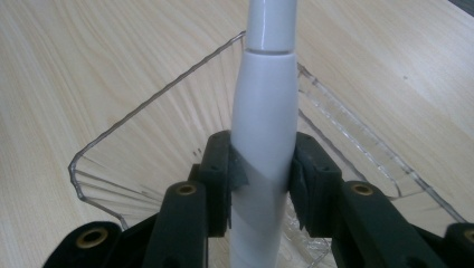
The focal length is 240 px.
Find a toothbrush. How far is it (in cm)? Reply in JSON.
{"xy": [265, 99], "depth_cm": 8.2}
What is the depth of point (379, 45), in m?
0.241
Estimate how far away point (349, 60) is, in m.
0.234
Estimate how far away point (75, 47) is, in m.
0.244
